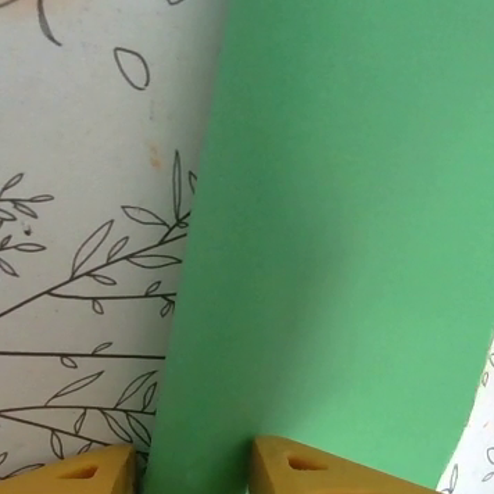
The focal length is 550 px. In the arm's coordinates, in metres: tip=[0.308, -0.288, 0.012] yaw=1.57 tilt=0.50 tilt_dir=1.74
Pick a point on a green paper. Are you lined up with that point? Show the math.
Green paper: at (367, 208)
Going straight down, the gripper lands at: (191, 467)
Gap right in the image ≈ 0.032 m
Gap up in the image ≈ 0.042 m
Image right, in the arm's axes = (cos(yaw), sin(yaw)) = (cos(1.57), sin(1.57)) = (0.001, 1.000)
Image up, in the arm's axes = (-sin(yaw), cos(yaw)) = (-1.000, 0.001)
Move = gap right * image right + gap up * image up = 0.032 * (0.001, 1.000) + 0.042 * (-1.000, 0.001) = (-0.042, 0.032) m
Target = tip + move = (0.308, -0.288) + (-0.042, 0.032) = (0.266, -0.256) m
Distance to move = sqrt((-0.042)^2 + 0.032^2) = 0.053 m
Lined up (within 0.02 m)? 0.053 >= 0.02, so no
